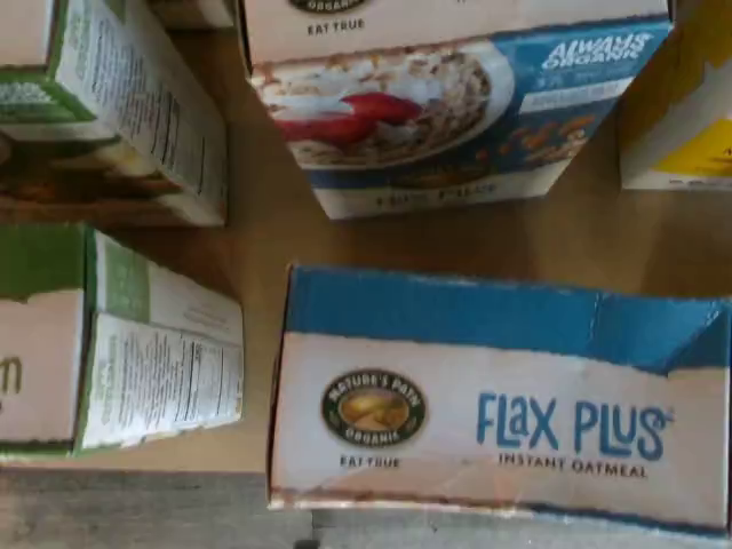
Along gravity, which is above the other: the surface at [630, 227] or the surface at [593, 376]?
the surface at [593, 376]
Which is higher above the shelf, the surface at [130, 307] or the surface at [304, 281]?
the surface at [304, 281]
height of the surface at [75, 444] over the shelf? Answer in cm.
roughly 20.1 centimeters
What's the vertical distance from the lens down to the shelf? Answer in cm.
roughly 39.1 centimeters
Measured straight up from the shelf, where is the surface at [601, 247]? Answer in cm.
roughly 0.0 centimeters
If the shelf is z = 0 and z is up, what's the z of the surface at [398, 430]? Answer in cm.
roughly 19.6 centimeters
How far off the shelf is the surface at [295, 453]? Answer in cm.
roughly 20.0 centimeters
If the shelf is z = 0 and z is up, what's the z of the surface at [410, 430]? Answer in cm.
roughly 19.6 centimeters
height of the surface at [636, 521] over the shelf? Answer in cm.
roughly 20.0 centimeters
